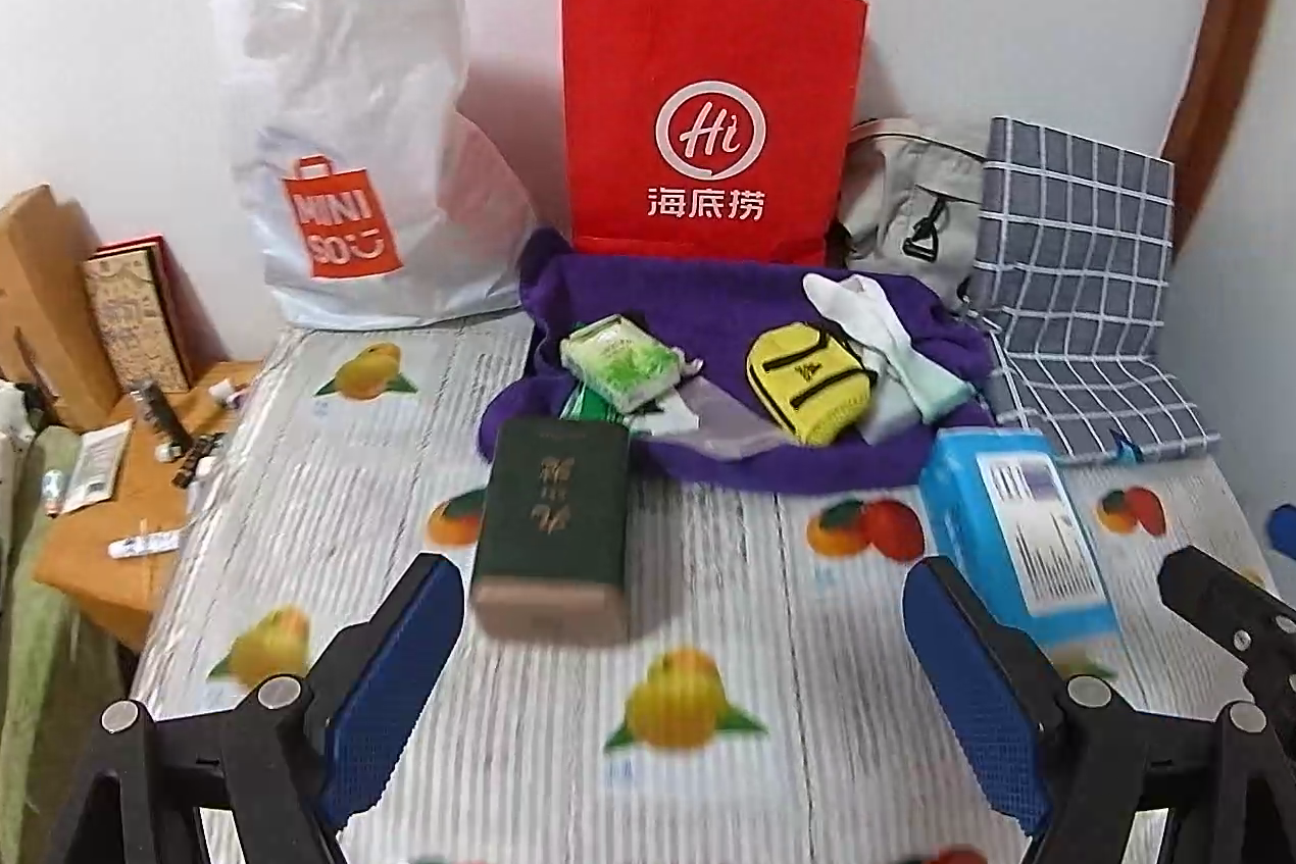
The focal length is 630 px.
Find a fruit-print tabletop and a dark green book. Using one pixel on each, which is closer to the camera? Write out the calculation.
Fruit-print tabletop: at (694, 807), depth ≈ 27.1 cm
Dark green book: at (550, 525), depth ≈ 31.6 cm
Depths: 27.1 < 31.6
Answer: fruit-print tabletop
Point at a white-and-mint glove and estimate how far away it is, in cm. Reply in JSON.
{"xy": [887, 338], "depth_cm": 42.8}
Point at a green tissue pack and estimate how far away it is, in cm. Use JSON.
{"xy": [616, 360], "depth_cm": 43.0}
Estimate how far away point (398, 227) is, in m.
0.406
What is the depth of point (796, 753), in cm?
29.4
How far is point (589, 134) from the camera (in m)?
0.458
